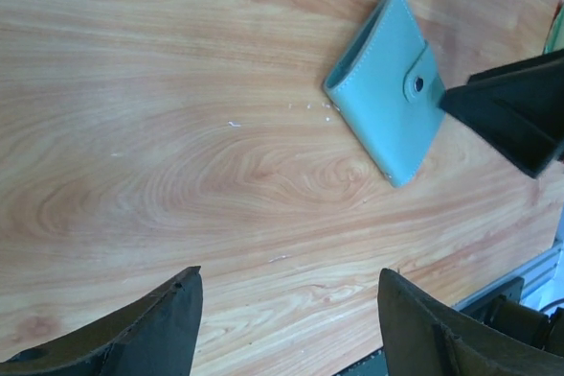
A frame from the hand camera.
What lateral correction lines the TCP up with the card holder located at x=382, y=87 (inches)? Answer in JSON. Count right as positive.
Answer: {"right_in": 2.2}
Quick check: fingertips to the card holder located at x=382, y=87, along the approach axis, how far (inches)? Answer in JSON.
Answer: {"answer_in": 5.7}
